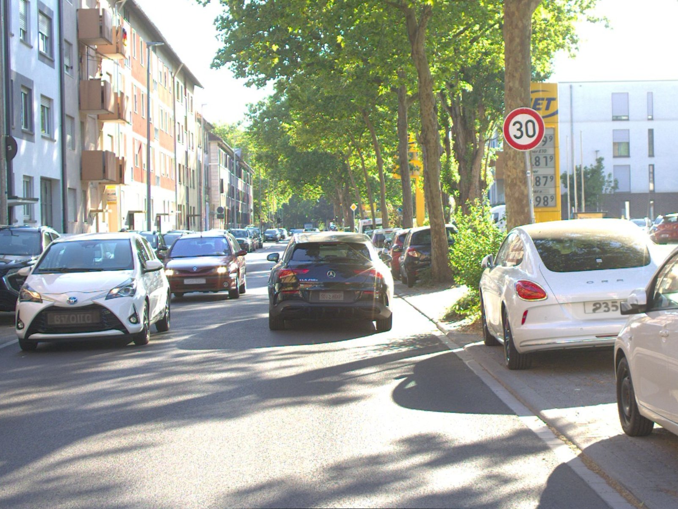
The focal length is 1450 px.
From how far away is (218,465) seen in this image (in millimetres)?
9844

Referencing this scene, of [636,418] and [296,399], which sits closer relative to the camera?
[636,418]

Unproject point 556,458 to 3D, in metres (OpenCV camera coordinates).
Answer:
(1.51, 1.41, 10.09)

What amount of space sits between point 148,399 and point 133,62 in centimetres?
5074

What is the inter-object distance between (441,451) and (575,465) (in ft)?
3.33

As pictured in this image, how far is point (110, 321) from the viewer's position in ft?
61.2

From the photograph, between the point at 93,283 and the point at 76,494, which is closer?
the point at 76,494

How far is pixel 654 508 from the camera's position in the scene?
8.25 meters

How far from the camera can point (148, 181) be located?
7336 centimetres

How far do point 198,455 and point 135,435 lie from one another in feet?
3.86

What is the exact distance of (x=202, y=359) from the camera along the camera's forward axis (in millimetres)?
17415

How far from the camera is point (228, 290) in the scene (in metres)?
31.1

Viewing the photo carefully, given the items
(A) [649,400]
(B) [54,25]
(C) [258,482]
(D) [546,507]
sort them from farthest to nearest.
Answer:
(B) [54,25]
(A) [649,400]
(C) [258,482]
(D) [546,507]

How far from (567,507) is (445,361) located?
8.64 metres

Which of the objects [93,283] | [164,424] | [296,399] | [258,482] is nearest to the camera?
[258,482]

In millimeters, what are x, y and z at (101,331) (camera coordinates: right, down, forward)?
(-3108, 993, 18970)

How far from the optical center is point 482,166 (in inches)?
2535

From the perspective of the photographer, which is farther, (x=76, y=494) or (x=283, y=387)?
(x=283, y=387)

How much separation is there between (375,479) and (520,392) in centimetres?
493

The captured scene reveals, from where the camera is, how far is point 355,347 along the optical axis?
18798 millimetres

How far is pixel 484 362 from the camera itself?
1707 centimetres

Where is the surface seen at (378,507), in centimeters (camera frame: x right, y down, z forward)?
(23, 145, 839)

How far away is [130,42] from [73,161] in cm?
1080
